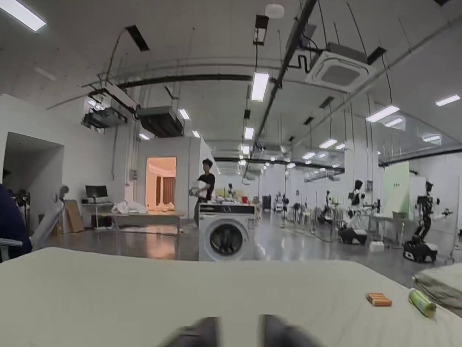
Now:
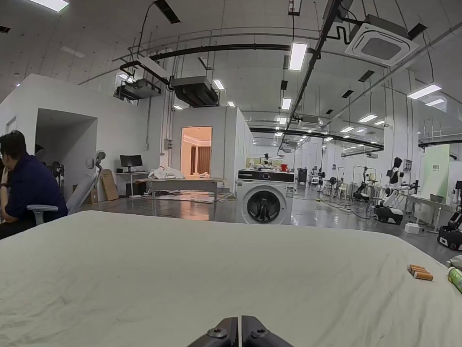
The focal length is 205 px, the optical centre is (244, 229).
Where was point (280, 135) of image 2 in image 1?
[244, 163]
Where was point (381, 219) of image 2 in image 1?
[345, 240]
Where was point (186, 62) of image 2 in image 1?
[152, 92]
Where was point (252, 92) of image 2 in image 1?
[216, 121]
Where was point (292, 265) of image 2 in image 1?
[248, 304]
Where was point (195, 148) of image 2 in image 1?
[160, 178]
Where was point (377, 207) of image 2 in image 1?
[341, 230]
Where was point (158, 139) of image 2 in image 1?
[123, 170]
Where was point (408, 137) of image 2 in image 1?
[368, 159]
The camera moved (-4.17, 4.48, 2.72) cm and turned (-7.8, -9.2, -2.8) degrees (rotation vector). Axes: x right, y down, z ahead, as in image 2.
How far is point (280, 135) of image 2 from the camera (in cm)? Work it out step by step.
Match in image 1: (244, 163)
Lens distortion: too large to triangulate
Estimated depth ~ 736.0 cm
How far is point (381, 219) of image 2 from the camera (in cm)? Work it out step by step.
Match in image 1: (345, 240)
Lens distortion: too large to triangulate
Estimated depth ~ 401.7 cm
